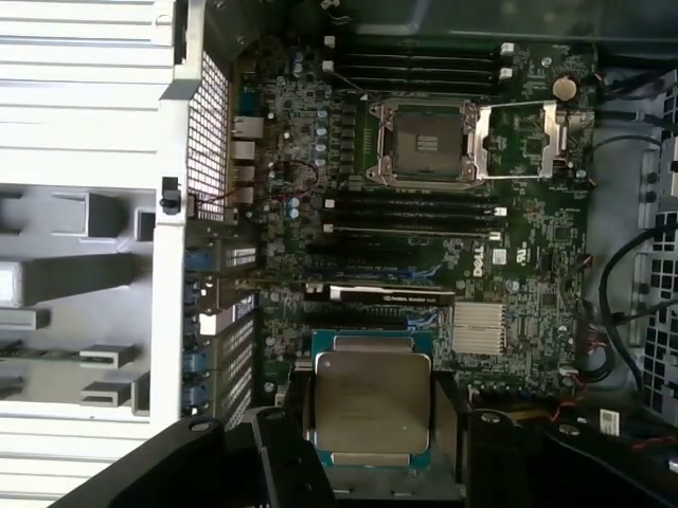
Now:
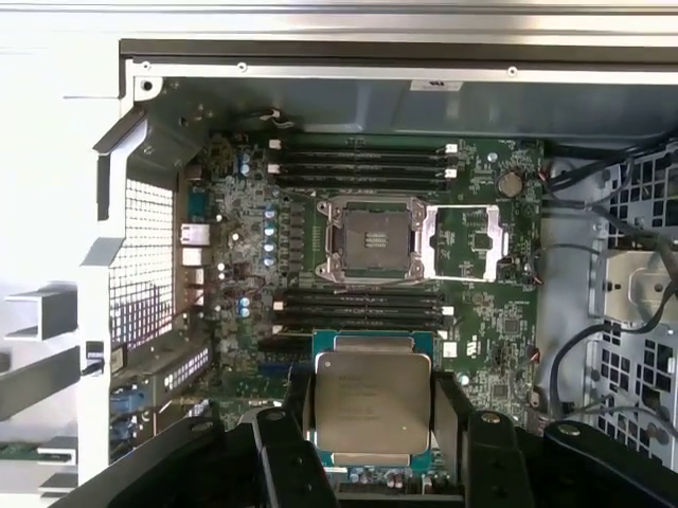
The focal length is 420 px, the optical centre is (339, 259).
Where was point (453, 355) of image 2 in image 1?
[503, 262]
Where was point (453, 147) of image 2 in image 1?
[509, 46]
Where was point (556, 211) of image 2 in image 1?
[607, 122]
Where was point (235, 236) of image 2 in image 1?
[287, 135]
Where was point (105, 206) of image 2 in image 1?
[181, 51]
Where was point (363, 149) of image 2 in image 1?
[417, 51]
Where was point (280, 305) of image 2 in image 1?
[332, 203]
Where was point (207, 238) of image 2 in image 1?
[260, 131]
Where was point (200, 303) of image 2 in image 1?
[249, 201]
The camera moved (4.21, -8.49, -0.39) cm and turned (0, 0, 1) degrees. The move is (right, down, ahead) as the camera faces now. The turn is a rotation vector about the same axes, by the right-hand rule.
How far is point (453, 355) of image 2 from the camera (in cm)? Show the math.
Same point in image 1: (503, 262)
Lens distortion: small
Corrected for the turn = (503, 262) rotated by (0, 0, -1) degrees = (503, 259)
Parallax in y = 259 − 355 = -96 px
Pixels from centre = 259 − 259 = 0 px
Depth = (focal length × move down − pixels from centre × move ahead) / parallax = (420 × (-8.49) − 0 × (-0.39)) / (-96) = (-3565.8 − 0) / (-96) = -3565.8 / (-96) = 37.1 cm
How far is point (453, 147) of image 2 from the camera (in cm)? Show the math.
Same point in image 1: (509, 46)
Lens distortion: small
Corrected for the turn = (509, 46) rotated by (0, 0, -1) degrees = (505, 43)
Parallax in y = 43 − 147 = -104 px
Pixels from centre = 43 − 259 = -216 px
Depth = (focal length × move down − pixels from centre × move ahead) / parallax = (420 × (-8.49) − (-216) × (-0.39)) / (-104) = (-3565.8 − 84.24) / (-104) = -3650.04 / (-104) = 35.1 cm
